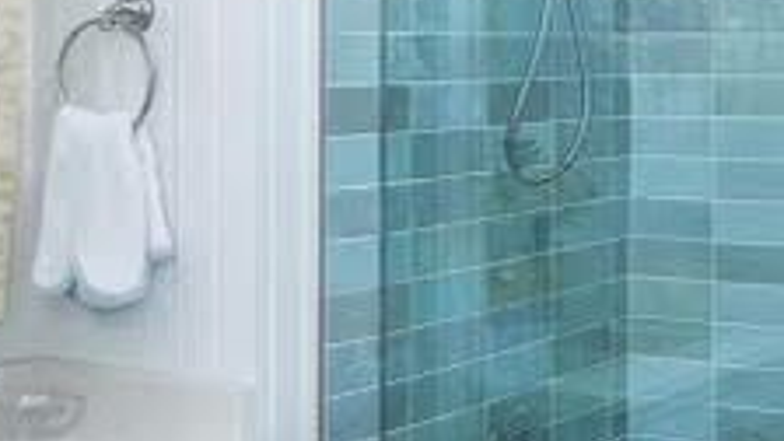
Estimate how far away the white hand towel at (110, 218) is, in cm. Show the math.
Endpoints: (101, 110), (101, 310)
Physical span ≈ 25.1 cm
Span in pixels = 310 - 110 = 200 px
Focal length ≈ 1820 px
Distance from the camera = focal length * physical span / span in pixels = 1820 * 25.1 / 200 = 228.4 cm
